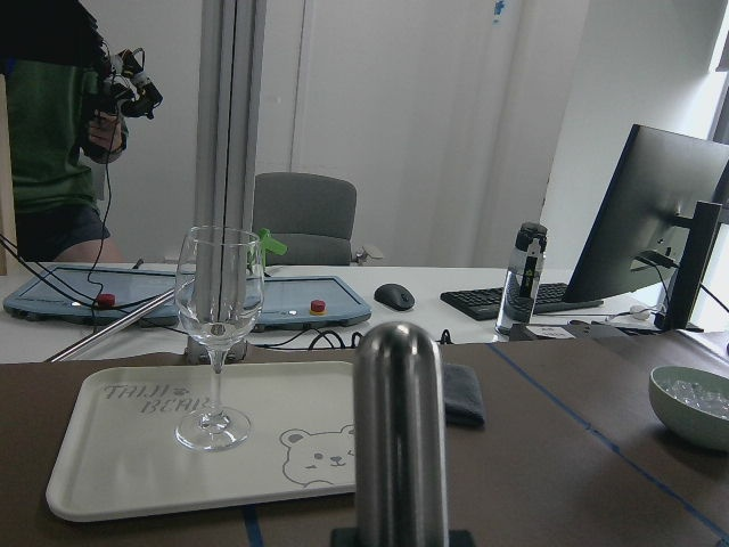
- how far between pixel (x=688, y=219) and pixel (x=553, y=313)
I need it in meters. Just the number.
= 0.386
- Find the distance between pixel (x=617, y=332) and pixel (x=34, y=149). I need it in meters. Just the number.
= 1.534
- distance from camera to pixel (x=688, y=219) (meters)? Just the number.
= 1.062
- How far are pixel (x=334, y=419) and pixel (x=578, y=500) from each other (meters)? Just the number.
= 0.247
